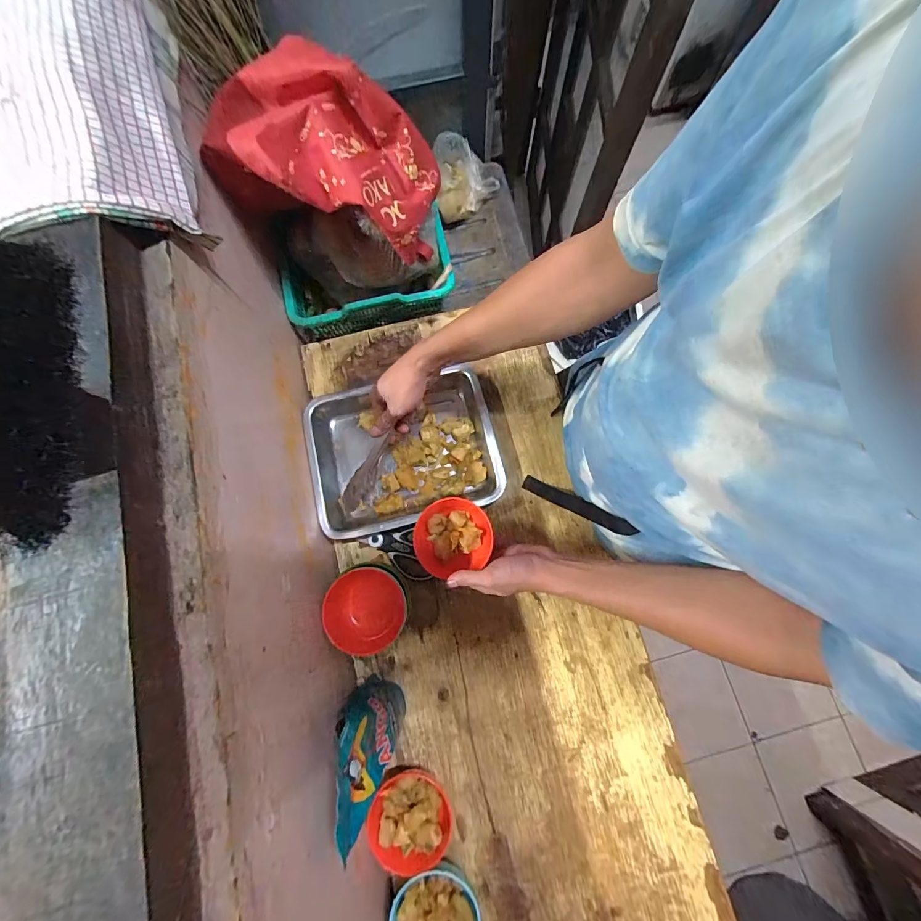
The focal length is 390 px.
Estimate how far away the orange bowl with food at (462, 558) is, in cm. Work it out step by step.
Edges: (447, 497), (447, 579)
Actual size: about 11.7 cm
Size in pixels = 579 - 497 = 82 px
Distance = focal length * actual size / size in pixels = 390 * 11.7 / 82 = 55.6 cm
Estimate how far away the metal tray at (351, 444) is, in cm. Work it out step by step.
Edges: (309, 472), (495, 429)
Actual size: about 31.8 cm
Size in pixels = sqrt((495 - 309)^2 + (472 - 429)^2) = 191 px
Distance = focal length * actual size / size in pixels = 390 * 31.8 / 191 = 64.9 cm
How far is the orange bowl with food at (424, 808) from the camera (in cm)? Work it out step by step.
Edges: (410, 768), (410, 877)
Actual size: about 15.1 cm
Size in pixels = 877 - 768 = 109 px
Distance = focal length * actual size / size in pixels = 390 * 15.1 / 109 = 54.0 cm
